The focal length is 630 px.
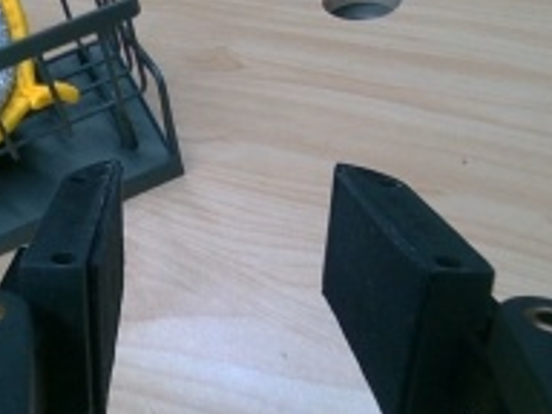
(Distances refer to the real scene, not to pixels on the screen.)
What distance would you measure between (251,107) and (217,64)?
50 mm

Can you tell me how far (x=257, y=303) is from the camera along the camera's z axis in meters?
0.269

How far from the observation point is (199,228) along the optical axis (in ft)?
0.977

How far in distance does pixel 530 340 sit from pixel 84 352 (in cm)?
4.9

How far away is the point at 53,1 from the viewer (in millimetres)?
460

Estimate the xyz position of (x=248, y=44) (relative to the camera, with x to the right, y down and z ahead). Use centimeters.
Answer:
(-1.8, -10.3, 39.8)

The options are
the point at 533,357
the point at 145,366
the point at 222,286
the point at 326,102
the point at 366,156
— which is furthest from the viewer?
the point at 326,102

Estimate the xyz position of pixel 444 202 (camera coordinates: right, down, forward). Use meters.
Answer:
(0.075, -0.002, 0.301)

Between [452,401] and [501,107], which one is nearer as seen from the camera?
[452,401]

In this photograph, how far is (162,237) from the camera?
0.969 ft

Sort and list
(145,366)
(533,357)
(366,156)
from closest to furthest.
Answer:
(533,357)
(145,366)
(366,156)

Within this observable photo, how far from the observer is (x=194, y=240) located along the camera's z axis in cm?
29.3

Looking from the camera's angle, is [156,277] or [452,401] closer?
[452,401]

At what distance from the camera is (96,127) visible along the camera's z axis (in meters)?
0.330

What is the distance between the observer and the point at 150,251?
29.0 cm

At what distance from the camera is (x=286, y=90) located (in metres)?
0.363

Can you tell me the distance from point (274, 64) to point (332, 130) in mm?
71

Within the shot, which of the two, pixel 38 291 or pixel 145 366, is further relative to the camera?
pixel 145 366

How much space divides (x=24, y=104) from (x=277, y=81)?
154 millimetres

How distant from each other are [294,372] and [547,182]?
148mm

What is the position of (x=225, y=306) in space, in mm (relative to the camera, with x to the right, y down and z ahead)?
(-22, 42, 268)

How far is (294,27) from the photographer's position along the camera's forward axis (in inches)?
16.01

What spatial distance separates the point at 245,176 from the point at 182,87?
0.290 feet
